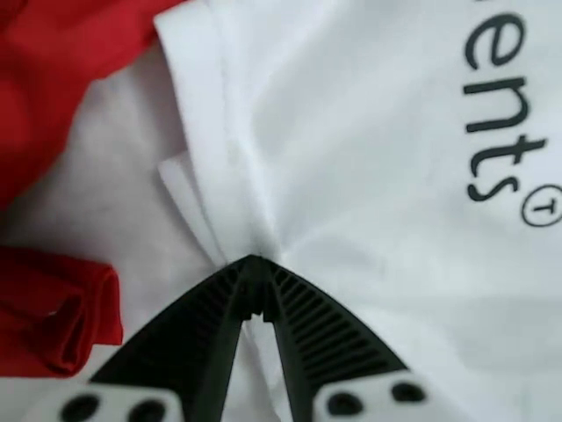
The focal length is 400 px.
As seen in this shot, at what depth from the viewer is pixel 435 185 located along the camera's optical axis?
119 mm

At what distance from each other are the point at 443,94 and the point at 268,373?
103mm

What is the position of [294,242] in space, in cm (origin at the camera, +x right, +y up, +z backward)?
(0.4, -0.9, -12.3)

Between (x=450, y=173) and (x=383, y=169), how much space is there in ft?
0.07

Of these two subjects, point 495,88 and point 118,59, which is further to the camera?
point 495,88

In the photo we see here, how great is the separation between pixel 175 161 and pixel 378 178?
5.8 centimetres

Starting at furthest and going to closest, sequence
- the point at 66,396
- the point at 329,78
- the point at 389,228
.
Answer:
the point at 389,228
the point at 329,78
the point at 66,396

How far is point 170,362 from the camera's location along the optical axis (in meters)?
0.09

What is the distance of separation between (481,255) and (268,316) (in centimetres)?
7.3

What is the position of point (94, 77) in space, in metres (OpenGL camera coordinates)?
(-0.040, 0.029, -0.085)

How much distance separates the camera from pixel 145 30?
3.43 inches

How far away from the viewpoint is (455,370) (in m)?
0.15

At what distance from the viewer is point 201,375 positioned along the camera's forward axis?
0.08m

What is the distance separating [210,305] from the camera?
0.342 ft

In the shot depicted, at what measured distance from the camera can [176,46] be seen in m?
0.09

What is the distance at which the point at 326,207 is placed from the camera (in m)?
0.12

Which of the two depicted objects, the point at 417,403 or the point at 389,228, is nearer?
the point at 417,403

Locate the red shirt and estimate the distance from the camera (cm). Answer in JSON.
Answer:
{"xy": [70, 79], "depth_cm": 8.3}
